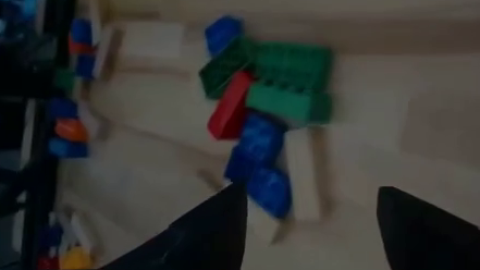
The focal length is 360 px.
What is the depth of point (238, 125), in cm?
32.1
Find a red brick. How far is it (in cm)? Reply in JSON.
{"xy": [225, 108], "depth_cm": 31.3}
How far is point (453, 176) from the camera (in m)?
0.230
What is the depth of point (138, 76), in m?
0.460
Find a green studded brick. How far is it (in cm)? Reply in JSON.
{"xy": [291, 80], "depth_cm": 28.4}
